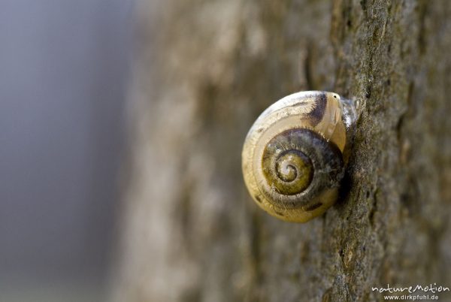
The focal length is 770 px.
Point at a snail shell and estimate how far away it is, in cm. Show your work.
Location: (298, 154)
Edges: (273, 215), (323, 92)
Apparent span = √((323 − 273)² + (215 − 92)²) = 133 px
Real span ≈ 1.7 cm
Depth = focal length × real span / apparent span = 770 × 1.7 / 133 = 9.8 cm
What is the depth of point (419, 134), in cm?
7.7
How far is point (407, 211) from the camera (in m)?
0.079
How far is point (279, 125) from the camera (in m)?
0.099
